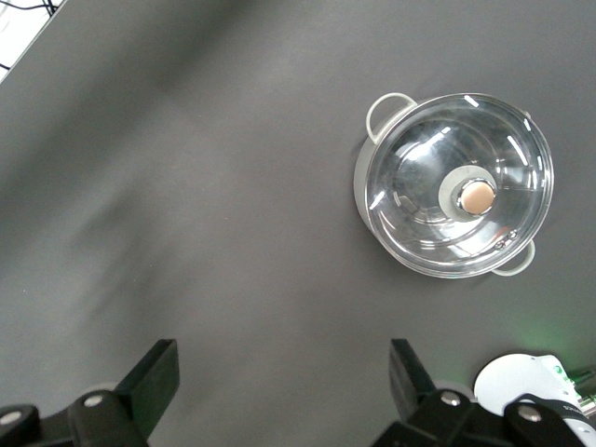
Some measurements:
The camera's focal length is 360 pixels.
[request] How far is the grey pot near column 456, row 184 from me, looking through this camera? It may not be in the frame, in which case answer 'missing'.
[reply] Its depth is about 41.7 centimeters.
